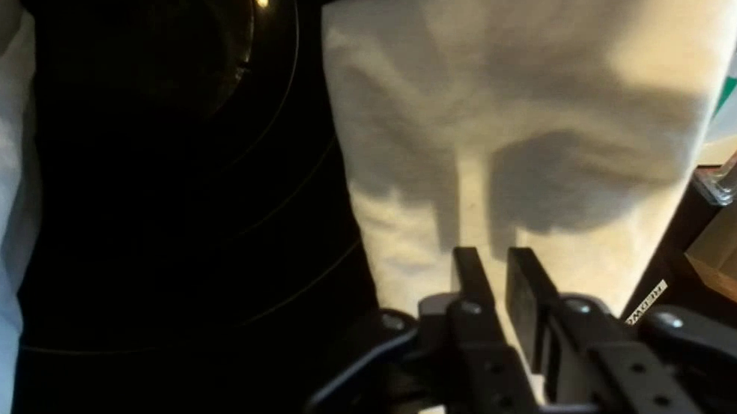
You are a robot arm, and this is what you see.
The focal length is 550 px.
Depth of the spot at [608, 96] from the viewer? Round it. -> 16 centimetres from the camera.
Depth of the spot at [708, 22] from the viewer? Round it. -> 14 centimetres from the camera.
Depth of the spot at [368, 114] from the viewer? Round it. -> 18 centimetres from the camera.
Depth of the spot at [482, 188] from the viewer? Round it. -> 18 centimetres from the camera.
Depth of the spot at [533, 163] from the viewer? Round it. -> 17 centimetres from the camera.
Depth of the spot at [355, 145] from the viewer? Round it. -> 18 centimetres from the camera.
